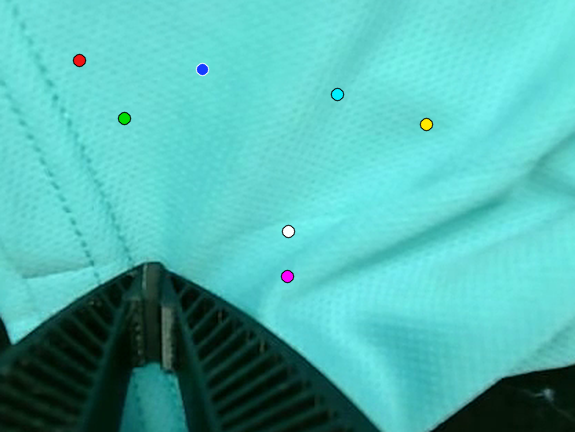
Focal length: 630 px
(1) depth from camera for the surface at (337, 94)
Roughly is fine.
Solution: 5 inches.
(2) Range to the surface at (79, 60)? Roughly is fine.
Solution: 4 inches.
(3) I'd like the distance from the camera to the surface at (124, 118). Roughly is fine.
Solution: 5 inches.
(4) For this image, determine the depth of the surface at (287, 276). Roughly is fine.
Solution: 5 inches.
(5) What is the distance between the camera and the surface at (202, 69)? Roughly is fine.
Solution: 5 inches.
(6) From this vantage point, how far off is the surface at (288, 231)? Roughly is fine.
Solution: 5 inches.
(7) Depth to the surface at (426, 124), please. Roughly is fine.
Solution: 5 inches.
